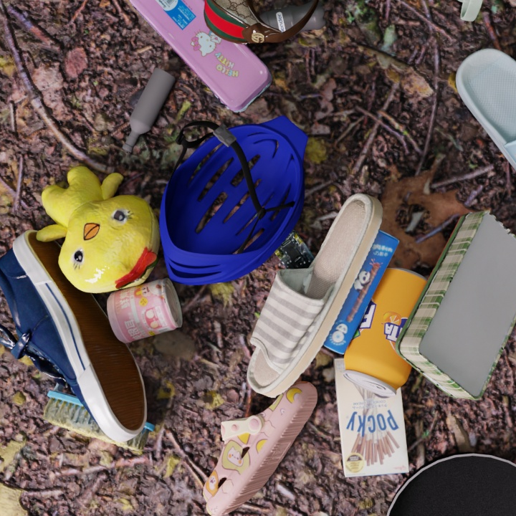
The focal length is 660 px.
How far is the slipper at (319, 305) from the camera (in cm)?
78.3
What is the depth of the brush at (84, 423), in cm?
83.3
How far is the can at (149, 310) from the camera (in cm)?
82.7
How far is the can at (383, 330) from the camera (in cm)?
79.1
